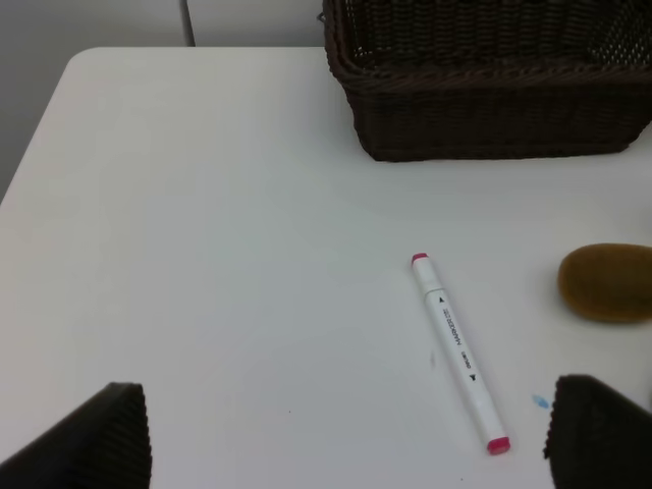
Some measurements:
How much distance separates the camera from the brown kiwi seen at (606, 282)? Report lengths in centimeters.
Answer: Depth: 42.9 centimeters.
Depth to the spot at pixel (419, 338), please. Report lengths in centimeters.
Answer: 42.7 centimeters from the camera.
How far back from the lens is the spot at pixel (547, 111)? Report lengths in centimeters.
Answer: The depth is 50.5 centimeters.
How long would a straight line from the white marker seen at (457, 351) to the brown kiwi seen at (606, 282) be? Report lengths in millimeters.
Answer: Around 118 millimeters.
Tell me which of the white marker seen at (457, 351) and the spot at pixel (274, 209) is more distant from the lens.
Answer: The spot at pixel (274, 209) is deeper.
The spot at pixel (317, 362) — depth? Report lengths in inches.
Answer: About 16.4 inches.
